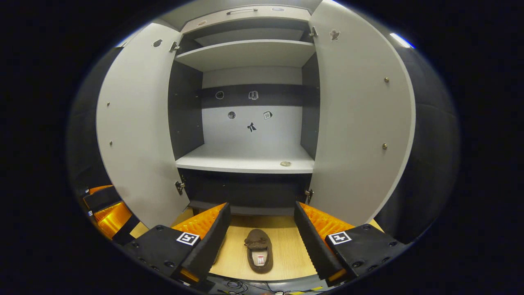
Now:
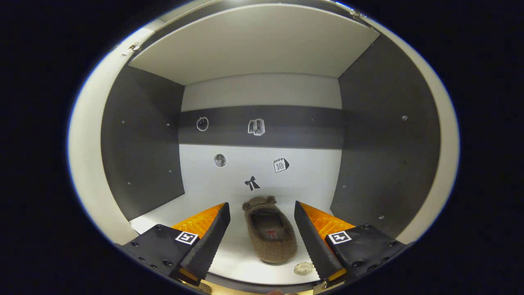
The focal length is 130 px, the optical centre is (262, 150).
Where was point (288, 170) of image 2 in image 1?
[272, 117]
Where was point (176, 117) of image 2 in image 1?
[199, 92]
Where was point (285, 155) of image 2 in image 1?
[270, 109]
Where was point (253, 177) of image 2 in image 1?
[252, 123]
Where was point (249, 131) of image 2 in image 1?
[249, 97]
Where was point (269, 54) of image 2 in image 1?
[261, 57]
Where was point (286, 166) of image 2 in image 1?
[271, 115]
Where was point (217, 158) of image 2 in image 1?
[229, 114]
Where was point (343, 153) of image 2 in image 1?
[303, 108]
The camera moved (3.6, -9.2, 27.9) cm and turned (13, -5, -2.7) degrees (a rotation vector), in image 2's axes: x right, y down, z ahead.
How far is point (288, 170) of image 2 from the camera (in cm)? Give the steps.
In image 1: (272, 117)
Lens distortion: too large to triangulate
Depth by eye ≈ 33.6 cm
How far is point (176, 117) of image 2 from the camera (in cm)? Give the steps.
In image 1: (199, 92)
Lens distortion: too large to triangulate
Depth by eye ≈ 35.2 cm
